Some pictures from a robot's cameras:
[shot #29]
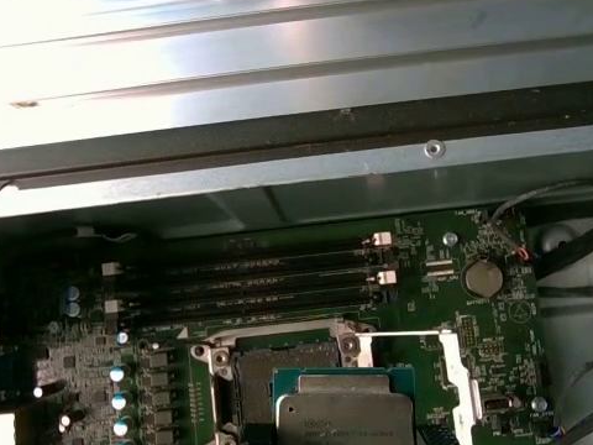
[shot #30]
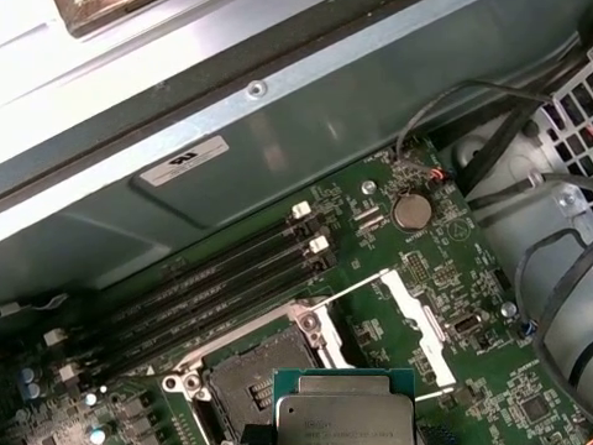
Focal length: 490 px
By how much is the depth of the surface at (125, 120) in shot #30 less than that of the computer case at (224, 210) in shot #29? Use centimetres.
9.5 cm
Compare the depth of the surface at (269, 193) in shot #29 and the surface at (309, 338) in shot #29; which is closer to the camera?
the surface at (269, 193) in shot #29
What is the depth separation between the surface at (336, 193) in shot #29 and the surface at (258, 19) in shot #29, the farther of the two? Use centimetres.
11.3 cm
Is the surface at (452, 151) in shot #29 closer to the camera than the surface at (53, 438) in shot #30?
yes
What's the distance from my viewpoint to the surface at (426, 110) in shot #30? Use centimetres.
23.9 cm
